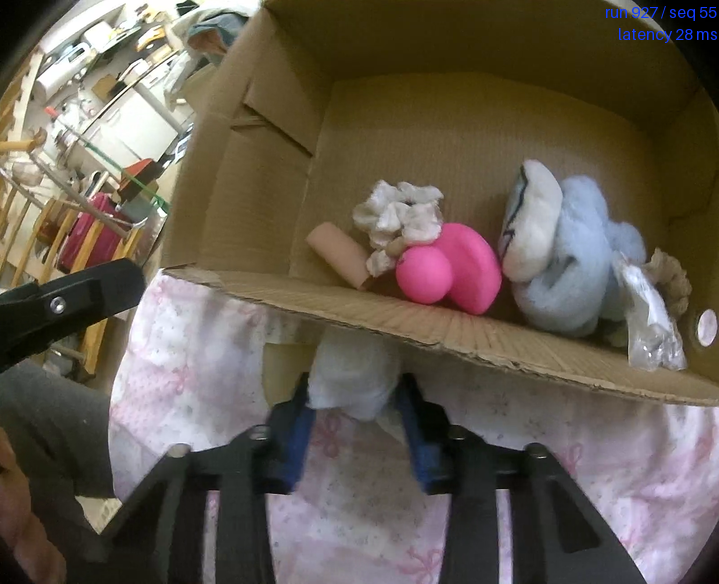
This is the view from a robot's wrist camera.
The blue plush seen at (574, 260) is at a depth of 8.6 cm.
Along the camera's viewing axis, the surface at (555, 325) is 10.4 cm out.
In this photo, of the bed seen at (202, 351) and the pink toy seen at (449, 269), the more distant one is the bed.
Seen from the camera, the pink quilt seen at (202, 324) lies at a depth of 18.2 cm.
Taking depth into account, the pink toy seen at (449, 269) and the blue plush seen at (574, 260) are 5.9 cm apart.
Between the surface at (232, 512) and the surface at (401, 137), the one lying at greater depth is the surface at (401, 137).
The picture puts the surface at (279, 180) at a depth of 16.0 cm.
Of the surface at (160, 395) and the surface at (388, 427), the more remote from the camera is the surface at (160, 395).
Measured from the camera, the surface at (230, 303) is 17.9 cm away.
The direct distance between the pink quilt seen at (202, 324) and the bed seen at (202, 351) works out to 2.0 cm.
